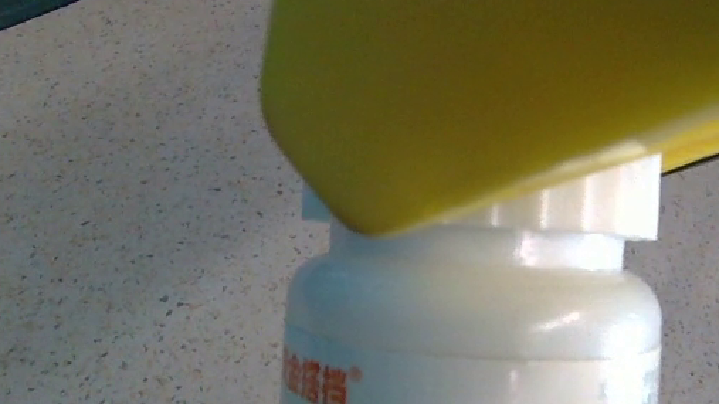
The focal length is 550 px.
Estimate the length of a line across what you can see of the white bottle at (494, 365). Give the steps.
True span ≈ 3.9 cm
Endpoints: (284, 365), (658, 365)
Span in pixels = 658 − 284 = 374 px
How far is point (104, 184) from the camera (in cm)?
32.1
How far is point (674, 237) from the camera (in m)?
0.373
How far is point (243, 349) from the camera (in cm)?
27.5
